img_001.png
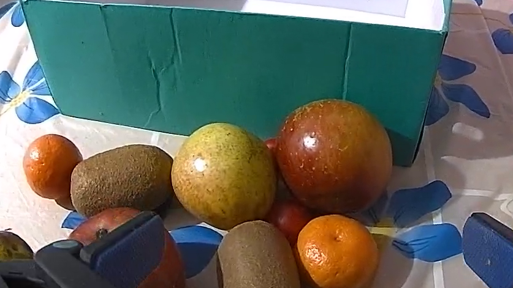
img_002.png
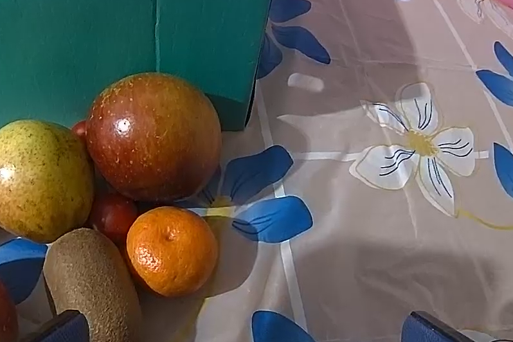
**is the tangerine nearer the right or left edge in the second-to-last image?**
right

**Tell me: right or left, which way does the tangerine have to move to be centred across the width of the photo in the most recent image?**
right

